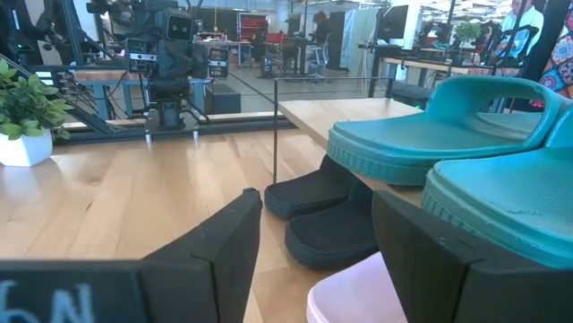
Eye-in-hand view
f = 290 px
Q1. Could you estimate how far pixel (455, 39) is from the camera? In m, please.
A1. 3.136

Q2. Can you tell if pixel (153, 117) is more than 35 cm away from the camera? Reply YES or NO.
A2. YES.

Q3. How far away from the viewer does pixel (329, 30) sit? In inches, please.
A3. 154.5

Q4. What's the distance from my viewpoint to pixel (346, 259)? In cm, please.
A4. 31.9

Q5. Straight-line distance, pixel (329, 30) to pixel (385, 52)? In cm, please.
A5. 84.4

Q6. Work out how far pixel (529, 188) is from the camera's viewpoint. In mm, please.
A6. 160

